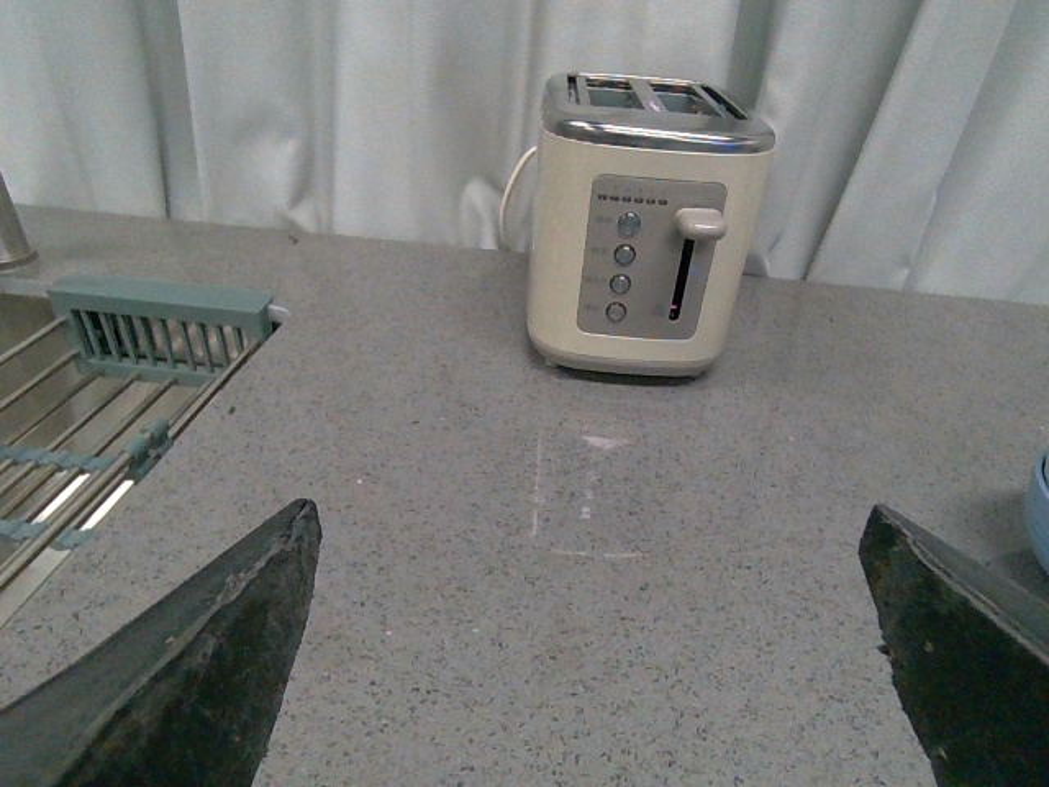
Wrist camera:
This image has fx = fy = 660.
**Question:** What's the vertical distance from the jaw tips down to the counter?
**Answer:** roughly 7.2 inches

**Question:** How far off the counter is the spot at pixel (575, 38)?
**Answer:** roughly 8.4 inches

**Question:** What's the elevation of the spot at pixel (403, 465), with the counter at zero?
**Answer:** roughly 0.0 inches

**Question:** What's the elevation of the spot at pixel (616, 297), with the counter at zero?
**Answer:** roughly 3.0 inches

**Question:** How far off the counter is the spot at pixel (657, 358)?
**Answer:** roughly 1.2 inches

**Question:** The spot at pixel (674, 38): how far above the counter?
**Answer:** roughly 8.7 inches

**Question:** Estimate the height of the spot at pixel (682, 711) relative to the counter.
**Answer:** roughly 0.0 inches

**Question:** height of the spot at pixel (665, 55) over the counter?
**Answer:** roughly 8.1 inches

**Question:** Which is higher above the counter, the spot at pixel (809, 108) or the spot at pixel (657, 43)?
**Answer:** the spot at pixel (657, 43)

